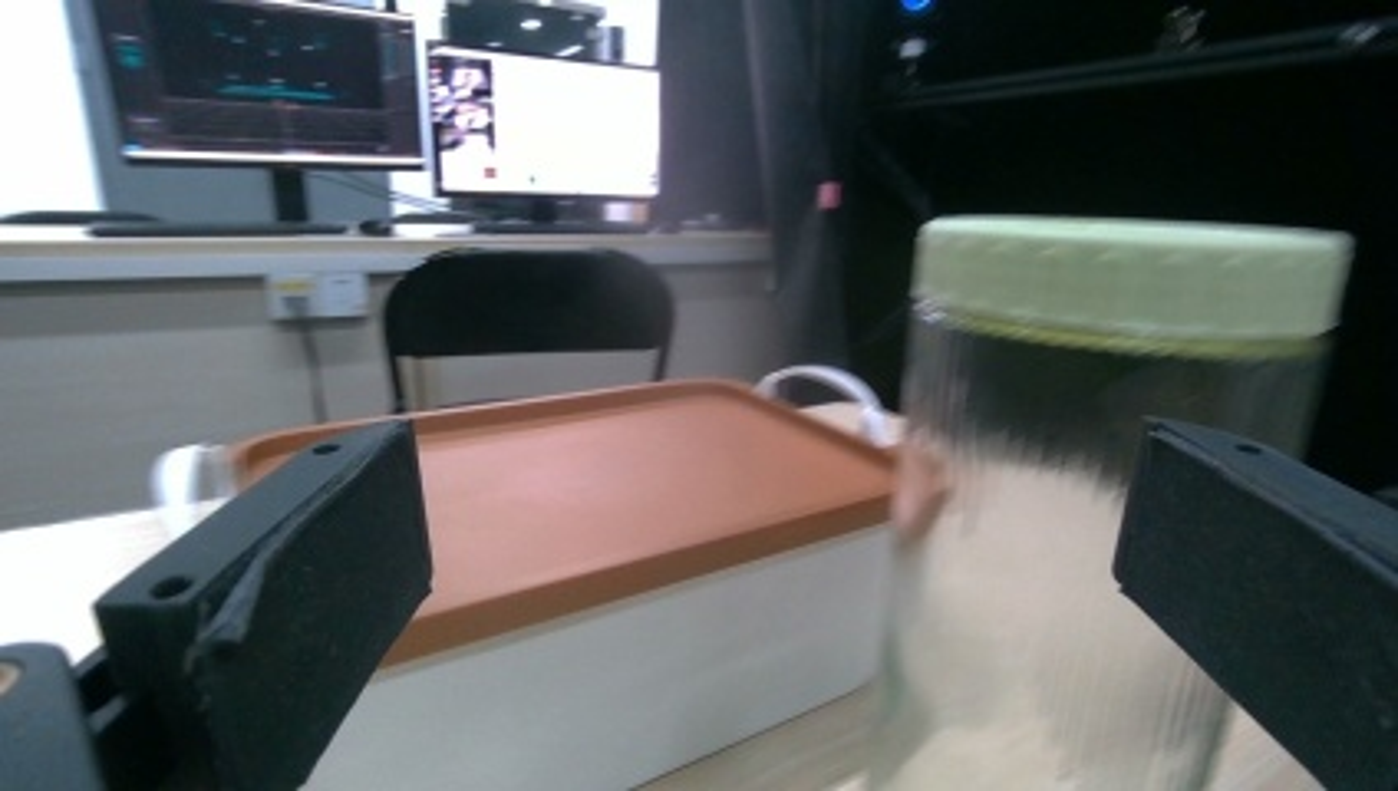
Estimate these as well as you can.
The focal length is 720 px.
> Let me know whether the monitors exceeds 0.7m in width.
no
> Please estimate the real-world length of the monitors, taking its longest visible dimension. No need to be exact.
0.6m.
